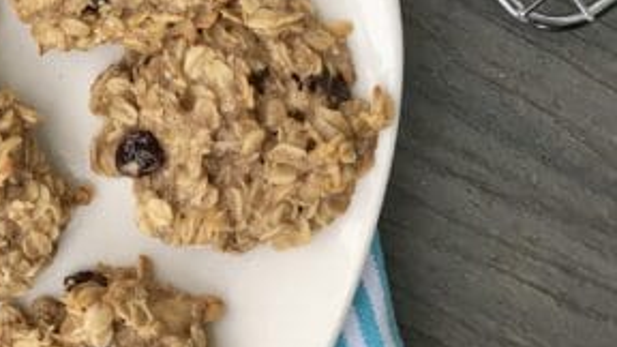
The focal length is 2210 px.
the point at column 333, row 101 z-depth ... 53 cm
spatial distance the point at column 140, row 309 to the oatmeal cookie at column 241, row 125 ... 5 cm
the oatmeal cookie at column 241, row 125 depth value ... 53 cm
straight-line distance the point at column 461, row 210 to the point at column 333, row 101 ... 7 cm
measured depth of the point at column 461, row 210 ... 58 cm
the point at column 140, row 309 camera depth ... 53 cm
